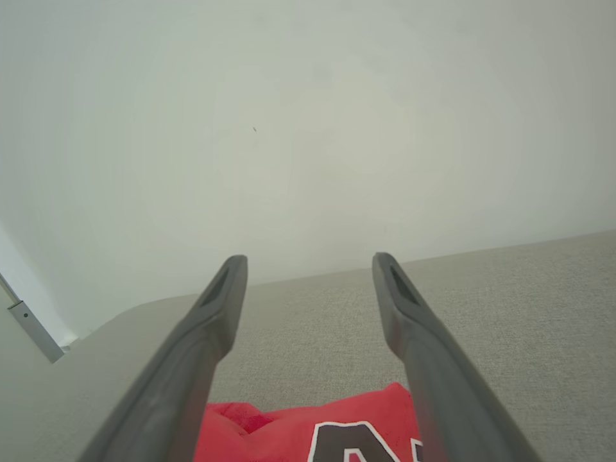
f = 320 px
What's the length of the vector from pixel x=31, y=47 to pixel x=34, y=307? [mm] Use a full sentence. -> The estimated distance from pixel x=34, y=307 to pixel x=31, y=47 is 805 millimeters.
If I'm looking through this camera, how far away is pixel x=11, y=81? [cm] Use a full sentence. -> The depth of pixel x=11, y=81 is 77 centimeters.
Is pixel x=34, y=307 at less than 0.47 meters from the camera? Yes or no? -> no
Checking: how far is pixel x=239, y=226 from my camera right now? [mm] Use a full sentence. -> Pixel x=239, y=226 is at a depth of 704 millimeters.
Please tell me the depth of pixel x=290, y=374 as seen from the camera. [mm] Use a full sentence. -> Pixel x=290, y=374 appears at a camera distance of 285 millimeters.
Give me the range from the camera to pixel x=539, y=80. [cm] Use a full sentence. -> The depth of pixel x=539, y=80 is 45 centimeters.
